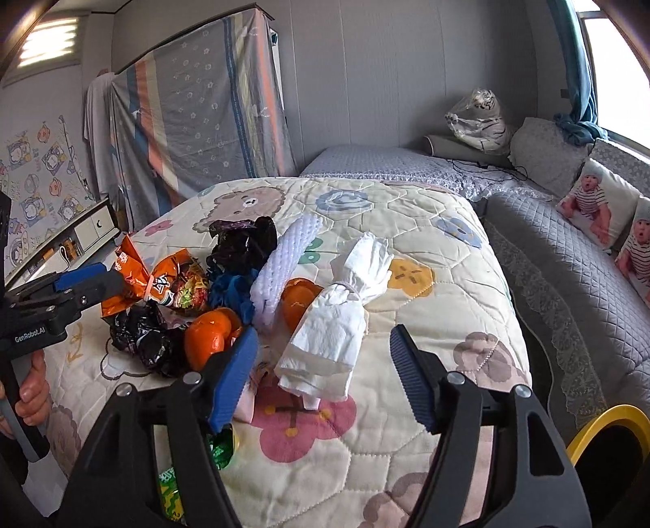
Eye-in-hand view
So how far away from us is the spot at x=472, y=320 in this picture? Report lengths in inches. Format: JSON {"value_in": 7.9}
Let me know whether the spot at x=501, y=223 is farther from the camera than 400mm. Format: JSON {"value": true}
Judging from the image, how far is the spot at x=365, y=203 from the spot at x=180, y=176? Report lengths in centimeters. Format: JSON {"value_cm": 173.3}
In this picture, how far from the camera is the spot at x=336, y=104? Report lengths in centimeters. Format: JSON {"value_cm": 166.7}
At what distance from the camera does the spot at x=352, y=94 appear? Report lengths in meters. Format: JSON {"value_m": 1.599}
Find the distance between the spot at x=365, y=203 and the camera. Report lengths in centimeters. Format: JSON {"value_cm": 45.0}
